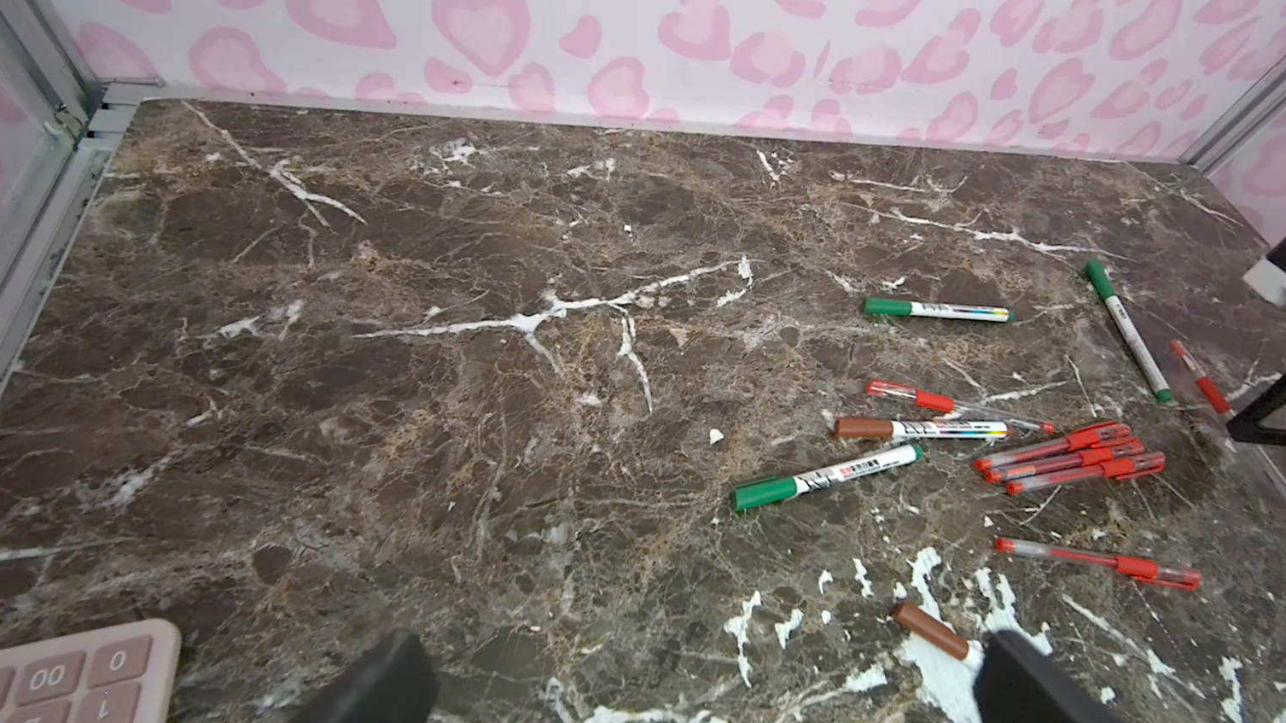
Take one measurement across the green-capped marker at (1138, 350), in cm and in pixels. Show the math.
Actual span ≈ 13.9 cm
Endpoints: (1089, 260), (1166, 401)
Span in pixels = √((1166 - 1089)² + (401 - 260)²) = 161 px
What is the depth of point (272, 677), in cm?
25.3
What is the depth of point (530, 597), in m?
0.29
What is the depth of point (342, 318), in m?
0.35
